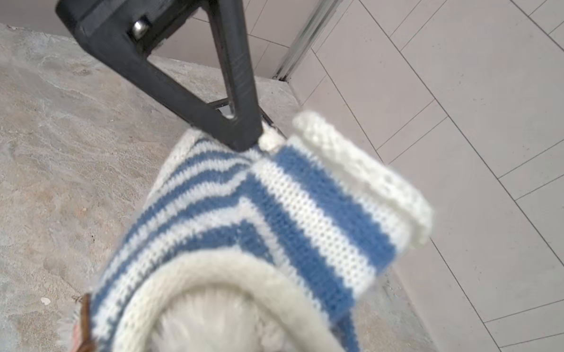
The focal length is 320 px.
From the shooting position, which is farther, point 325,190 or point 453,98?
point 453,98

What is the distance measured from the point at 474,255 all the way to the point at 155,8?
613mm

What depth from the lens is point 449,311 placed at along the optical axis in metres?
0.605

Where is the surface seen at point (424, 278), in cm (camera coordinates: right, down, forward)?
(24.8, 17.9, 63.5)

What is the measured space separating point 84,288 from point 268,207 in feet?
0.975

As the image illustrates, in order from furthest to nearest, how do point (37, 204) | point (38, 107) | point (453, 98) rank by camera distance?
point (453, 98)
point (38, 107)
point (37, 204)

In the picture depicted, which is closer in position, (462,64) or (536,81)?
(536,81)

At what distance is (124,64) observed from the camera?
4.71 inches

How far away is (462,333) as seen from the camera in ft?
1.932

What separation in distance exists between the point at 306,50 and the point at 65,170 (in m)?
0.643

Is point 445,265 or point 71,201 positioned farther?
point 445,265

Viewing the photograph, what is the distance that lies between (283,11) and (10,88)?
22.40 inches

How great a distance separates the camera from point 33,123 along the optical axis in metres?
0.369

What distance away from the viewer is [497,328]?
1.842ft

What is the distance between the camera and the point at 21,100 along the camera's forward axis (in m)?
0.377

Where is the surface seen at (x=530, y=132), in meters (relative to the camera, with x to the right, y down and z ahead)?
(0.333, -0.047, 0.568)

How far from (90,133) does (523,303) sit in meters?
0.670

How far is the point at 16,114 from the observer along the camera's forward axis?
1.187 feet

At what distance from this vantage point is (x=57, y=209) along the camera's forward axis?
1.056 feet

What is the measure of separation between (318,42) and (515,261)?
1.816 ft

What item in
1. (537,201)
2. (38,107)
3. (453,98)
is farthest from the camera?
(453,98)

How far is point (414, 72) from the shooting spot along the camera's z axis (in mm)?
684

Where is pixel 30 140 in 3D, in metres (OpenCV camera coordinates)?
(-0.314, -0.046, 0.352)
